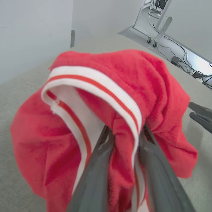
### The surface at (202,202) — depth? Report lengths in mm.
Around 233 millimetres

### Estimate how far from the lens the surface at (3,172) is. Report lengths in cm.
Around 20.0 centimetres

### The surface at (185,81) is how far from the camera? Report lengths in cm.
Around 44.5 centimetres

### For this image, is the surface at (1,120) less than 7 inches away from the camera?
No

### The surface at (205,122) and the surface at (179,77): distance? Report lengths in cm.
Around 25.7 centimetres

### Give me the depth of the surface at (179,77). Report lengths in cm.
Around 44.8 centimetres

